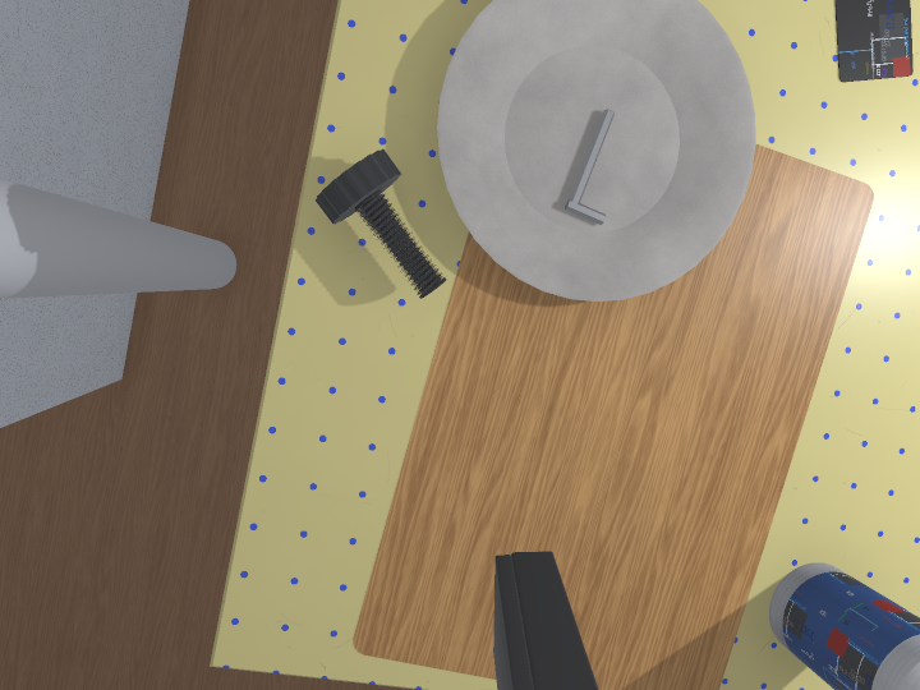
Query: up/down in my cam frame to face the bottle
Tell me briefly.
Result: That's a move down.
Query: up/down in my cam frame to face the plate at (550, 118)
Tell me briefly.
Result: That's a move up.
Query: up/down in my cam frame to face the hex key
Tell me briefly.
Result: That's a move up.
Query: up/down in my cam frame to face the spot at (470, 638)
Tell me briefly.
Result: That's a move down.
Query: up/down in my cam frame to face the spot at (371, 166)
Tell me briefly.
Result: That's a move up.
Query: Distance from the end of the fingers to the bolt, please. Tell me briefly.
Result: The fingertips are 0.295 metres from the bolt.
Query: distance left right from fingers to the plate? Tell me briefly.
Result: 0.096 metres right to line up with the plate.
